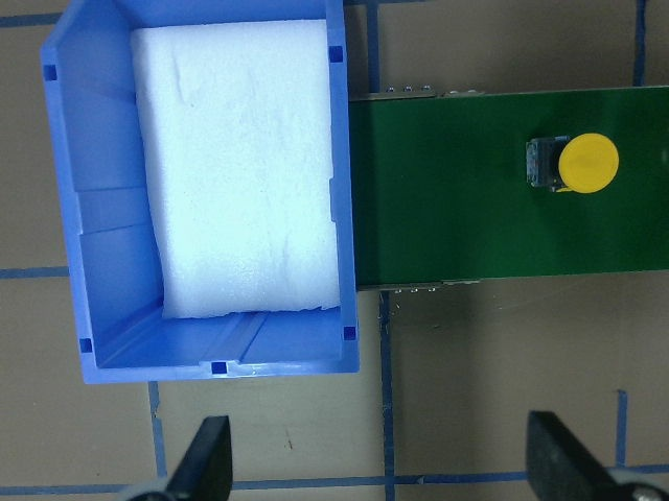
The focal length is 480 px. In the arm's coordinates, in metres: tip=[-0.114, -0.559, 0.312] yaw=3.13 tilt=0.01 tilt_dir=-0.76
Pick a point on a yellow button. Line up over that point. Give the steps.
Yellow button: pixel (585, 164)
Going straight down, the gripper lands at: (359, 307)
Error right in the image ≈ 0.156 m
Error up in the image ≈ 0.096 m
Image right, in the arm's axes = (cos(yaw), sin(yaw)) = (cos(3.13), sin(3.13)) = (-1.000, 0.012)
Image up, in the arm's axes = (-sin(yaw), cos(yaw)) = (-0.012, -1.000)
Move = error right × image right + error up × image up = 0.156 × (-1.000, 0.012) + 0.096 × (-0.012, -1.000) = (-0.157, -0.094) m
Target = tip + move = (-0.114, -0.559) + (-0.157, -0.094) = (-0.271, -0.653) m
Distance to move = √((-0.157)² + (-0.094)²) = 0.183 m
Lined up before moving (within 0.02 m)? 0.183 ≥ 0.02, so no
